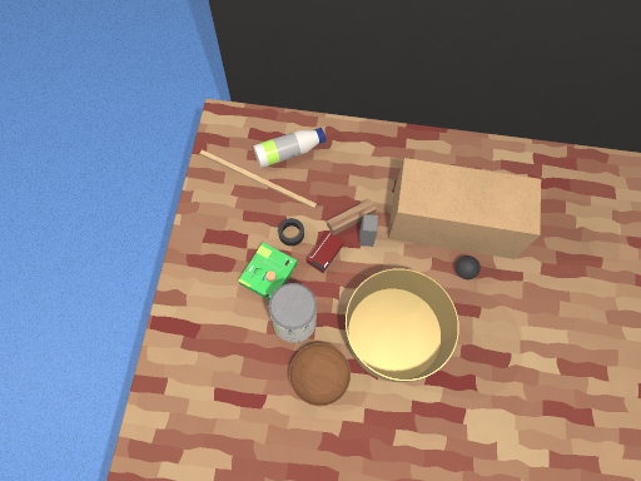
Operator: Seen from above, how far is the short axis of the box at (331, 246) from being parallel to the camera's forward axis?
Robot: 55 degrees
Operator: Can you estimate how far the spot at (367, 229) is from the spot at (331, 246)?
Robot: 8.1 cm
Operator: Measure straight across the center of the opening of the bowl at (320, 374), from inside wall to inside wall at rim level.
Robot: 9.7 cm
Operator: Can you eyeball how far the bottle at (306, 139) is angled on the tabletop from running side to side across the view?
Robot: 22 degrees
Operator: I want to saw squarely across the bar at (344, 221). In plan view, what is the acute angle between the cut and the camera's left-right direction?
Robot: 58 degrees
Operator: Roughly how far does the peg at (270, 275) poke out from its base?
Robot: 1.0 cm
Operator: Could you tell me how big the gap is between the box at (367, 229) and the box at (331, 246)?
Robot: 2.9 cm
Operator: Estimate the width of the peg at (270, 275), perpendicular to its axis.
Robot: 1.6 cm
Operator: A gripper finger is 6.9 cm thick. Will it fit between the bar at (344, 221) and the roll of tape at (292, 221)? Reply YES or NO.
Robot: NO
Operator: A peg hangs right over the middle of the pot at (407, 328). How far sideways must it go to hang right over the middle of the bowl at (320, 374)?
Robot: 14.6 cm
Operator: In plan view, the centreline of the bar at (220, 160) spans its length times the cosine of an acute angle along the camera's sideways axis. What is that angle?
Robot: 27 degrees
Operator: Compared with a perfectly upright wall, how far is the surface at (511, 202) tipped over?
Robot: 90 degrees
